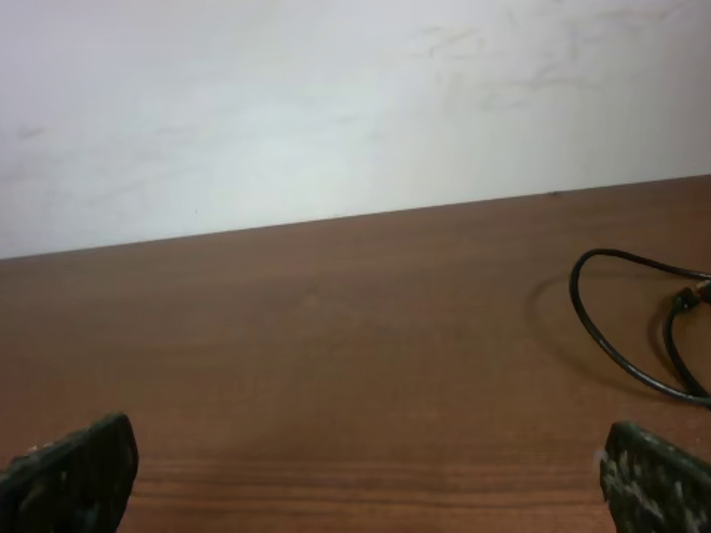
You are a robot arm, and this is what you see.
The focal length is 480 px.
What's the camera's distance to the white wall seen at (350, 104)?
Answer:
0.571m
What's the camera's distance to the point at (166, 296)?
Answer:
0.541m
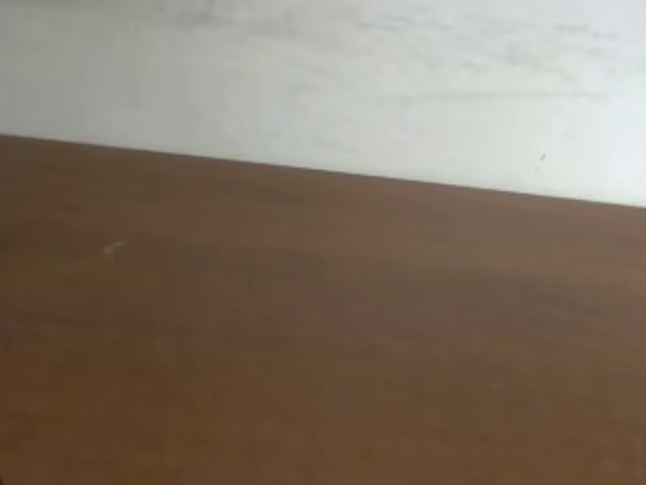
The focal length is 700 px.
What's the camera's distance to the pale wall seen at (376, 26)?
Answer:
0.571m
What's the camera's distance to the point at (245, 436)?
Answer:
0.337m
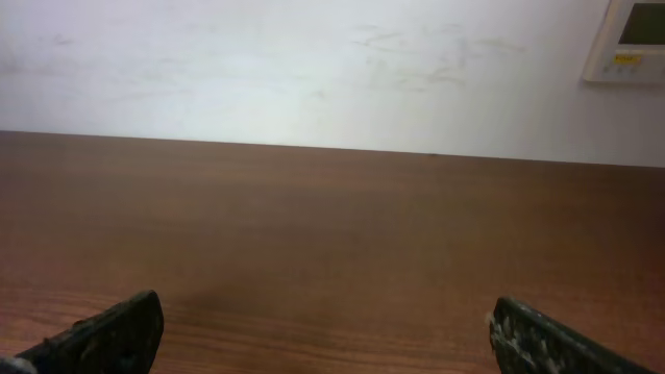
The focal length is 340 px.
What's the camera's distance to the small wall panel seen at (630, 41)?
Answer:
0.495m
What's the camera's distance to the white wall seen at (313, 63)?
Answer:
0.561m
